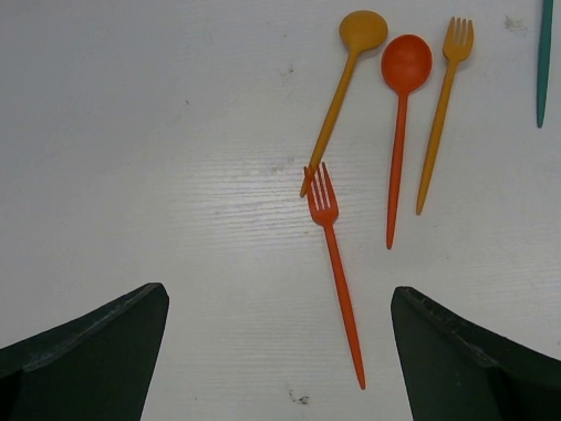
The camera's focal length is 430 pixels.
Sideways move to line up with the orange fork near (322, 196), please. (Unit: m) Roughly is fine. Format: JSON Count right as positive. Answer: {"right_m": 0.03}
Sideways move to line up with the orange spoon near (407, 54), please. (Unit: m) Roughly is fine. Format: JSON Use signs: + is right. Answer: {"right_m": 0.10}
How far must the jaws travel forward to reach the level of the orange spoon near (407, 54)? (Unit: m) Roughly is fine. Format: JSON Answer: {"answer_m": 0.26}
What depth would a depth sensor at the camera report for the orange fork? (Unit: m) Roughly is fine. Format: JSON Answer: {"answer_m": 0.35}
